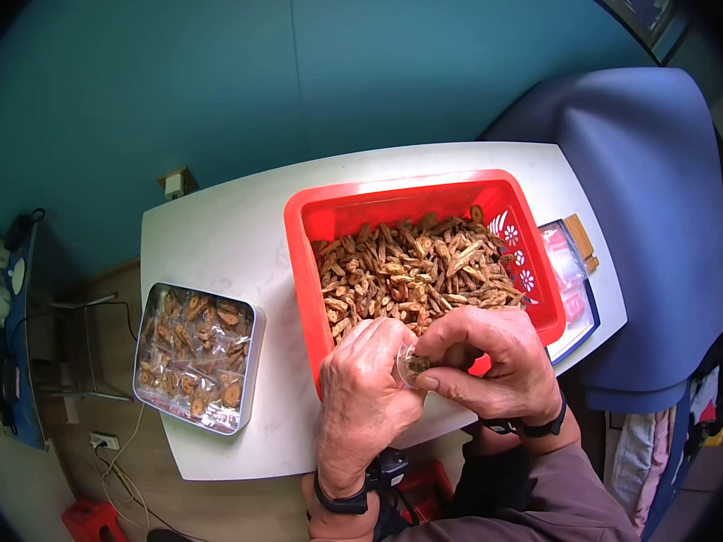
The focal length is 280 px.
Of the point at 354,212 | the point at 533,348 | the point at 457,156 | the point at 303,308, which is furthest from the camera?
the point at 457,156

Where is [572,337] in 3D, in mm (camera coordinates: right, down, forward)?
(401, 122, 401)

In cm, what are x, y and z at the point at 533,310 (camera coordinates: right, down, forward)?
(22.9, 5.1, 31.3)

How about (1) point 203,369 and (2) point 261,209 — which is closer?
(1) point 203,369

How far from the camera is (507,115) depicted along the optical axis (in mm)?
595

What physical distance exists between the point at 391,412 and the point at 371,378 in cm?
3.5

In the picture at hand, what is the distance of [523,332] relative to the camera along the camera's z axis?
5.90 inches

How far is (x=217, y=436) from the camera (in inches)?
12.63

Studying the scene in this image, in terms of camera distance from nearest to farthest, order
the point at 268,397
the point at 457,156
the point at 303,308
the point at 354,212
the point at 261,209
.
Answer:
the point at 303,308, the point at 354,212, the point at 268,397, the point at 261,209, the point at 457,156

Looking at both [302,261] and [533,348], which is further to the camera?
[302,261]

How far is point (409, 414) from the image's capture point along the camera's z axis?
18.2 cm

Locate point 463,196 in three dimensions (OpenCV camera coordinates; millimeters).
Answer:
(134, -97, 335)

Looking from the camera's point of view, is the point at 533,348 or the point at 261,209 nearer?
the point at 533,348

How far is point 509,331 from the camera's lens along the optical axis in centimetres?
15.0

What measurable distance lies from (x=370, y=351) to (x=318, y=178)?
13.48 inches

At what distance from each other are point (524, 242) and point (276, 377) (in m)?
0.384

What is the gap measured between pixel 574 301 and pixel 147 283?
2.550 feet

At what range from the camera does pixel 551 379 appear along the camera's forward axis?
0.526 ft

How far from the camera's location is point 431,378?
0.178 m

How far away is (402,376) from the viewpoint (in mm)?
192

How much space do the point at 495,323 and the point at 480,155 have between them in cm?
46.5

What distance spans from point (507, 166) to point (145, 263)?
0.727 meters

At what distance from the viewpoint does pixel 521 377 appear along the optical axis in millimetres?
150
